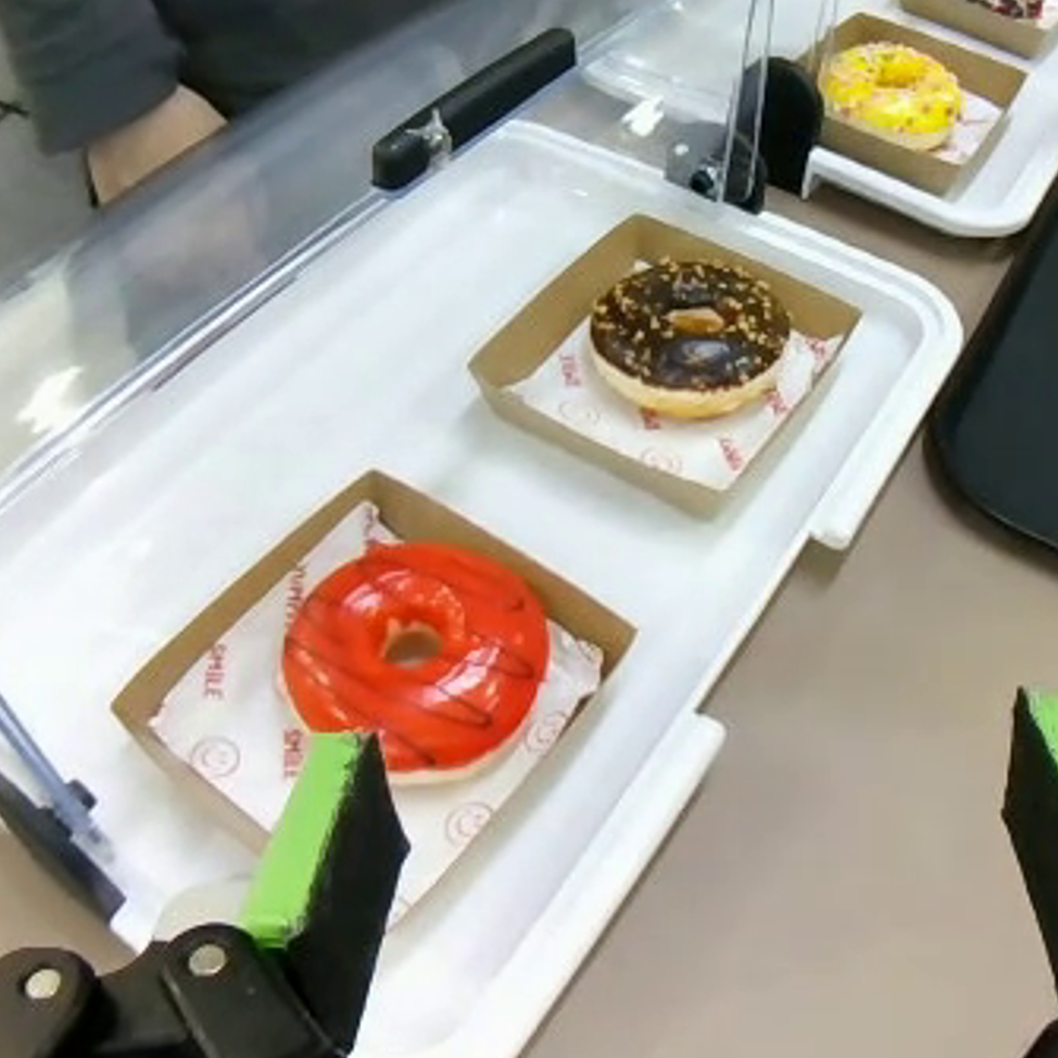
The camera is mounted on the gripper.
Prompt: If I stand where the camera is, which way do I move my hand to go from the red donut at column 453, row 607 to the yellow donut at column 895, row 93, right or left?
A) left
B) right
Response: B

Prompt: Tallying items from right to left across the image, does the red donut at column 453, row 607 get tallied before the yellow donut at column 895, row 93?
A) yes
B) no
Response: B

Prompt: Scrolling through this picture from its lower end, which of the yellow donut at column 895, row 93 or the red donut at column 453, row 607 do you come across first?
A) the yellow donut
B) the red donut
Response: B

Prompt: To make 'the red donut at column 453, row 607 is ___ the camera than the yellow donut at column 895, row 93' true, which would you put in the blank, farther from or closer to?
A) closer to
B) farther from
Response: A

